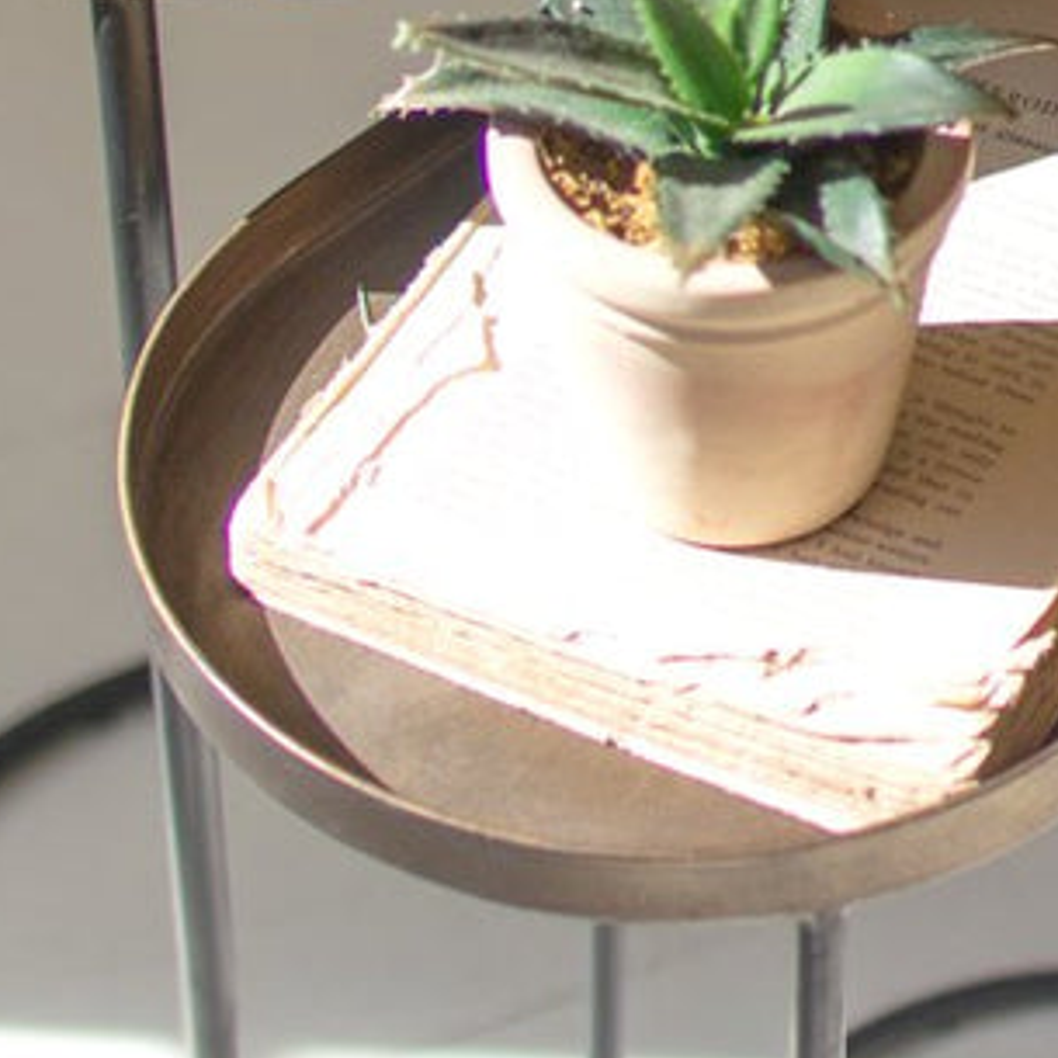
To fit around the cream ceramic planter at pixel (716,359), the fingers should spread 0.1 m.
